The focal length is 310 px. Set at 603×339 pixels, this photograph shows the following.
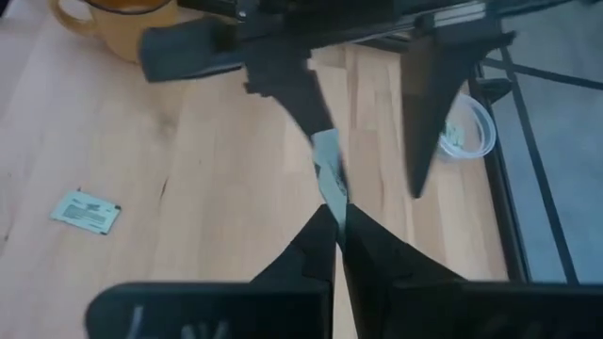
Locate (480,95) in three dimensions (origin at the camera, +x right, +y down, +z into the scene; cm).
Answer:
(31.9, -12.9, 53.9)

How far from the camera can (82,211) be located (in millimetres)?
329

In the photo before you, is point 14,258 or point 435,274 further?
point 14,258

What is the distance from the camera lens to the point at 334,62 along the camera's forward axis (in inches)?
19.52

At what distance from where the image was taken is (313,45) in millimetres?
121

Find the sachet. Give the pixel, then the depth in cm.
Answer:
(332, 197), 9.7 cm

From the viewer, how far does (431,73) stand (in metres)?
0.117

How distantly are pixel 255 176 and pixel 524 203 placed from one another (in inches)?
69.93

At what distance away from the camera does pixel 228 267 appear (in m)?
0.348

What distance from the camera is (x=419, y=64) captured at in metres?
0.128

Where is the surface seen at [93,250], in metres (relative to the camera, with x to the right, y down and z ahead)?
(-0.223, 0.088, 0.320)

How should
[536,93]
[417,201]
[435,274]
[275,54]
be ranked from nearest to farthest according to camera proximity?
[435,274]
[275,54]
[417,201]
[536,93]

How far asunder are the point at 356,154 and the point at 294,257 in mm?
391

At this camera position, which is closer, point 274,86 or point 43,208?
point 274,86

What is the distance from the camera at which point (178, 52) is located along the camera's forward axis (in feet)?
0.355

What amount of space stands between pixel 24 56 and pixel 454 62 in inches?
19.17

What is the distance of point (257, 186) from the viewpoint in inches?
15.37

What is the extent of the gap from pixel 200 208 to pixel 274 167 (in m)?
0.108
